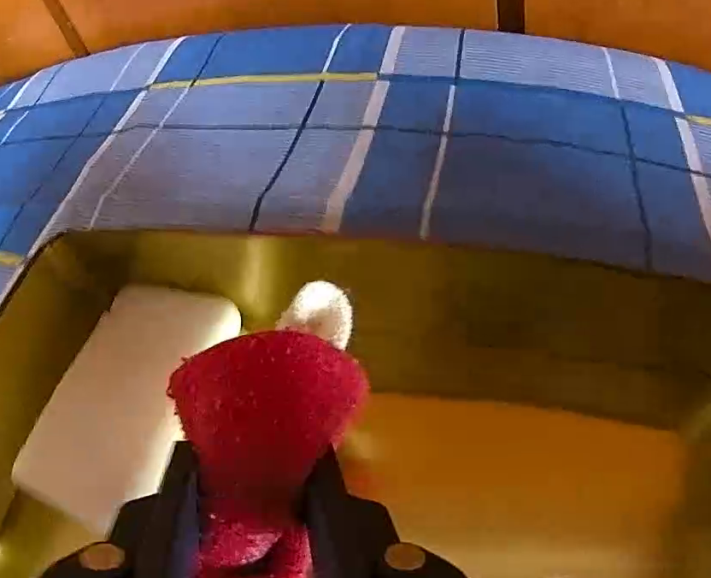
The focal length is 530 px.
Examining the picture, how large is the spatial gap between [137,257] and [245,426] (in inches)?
4.46

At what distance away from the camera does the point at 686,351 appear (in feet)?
0.490

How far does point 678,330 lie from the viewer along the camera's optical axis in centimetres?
14.5

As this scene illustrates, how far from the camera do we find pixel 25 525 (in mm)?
164

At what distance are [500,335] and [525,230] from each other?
61 millimetres

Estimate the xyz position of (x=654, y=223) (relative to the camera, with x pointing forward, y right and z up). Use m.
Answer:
(0.208, 0.136, 0.030)

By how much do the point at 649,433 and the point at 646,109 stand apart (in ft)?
0.600

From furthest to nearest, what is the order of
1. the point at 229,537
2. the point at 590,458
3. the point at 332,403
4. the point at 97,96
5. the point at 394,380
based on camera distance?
the point at 97,96 > the point at 394,380 > the point at 590,458 > the point at 332,403 > the point at 229,537

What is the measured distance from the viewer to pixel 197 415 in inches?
4.29

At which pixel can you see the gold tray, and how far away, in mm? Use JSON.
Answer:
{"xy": [561, 490], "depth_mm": 154}

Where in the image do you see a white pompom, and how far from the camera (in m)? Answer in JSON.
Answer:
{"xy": [325, 311], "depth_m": 0.157}

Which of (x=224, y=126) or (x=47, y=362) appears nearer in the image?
(x=47, y=362)

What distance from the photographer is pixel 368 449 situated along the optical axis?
0.563 feet

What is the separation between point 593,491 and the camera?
151 millimetres

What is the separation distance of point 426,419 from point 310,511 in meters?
0.086

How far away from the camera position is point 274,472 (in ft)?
0.332

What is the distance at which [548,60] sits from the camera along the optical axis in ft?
0.923

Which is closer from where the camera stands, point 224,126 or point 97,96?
point 224,126

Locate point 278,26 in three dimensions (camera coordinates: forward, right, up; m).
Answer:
(0.367, -0.051, 0.203)
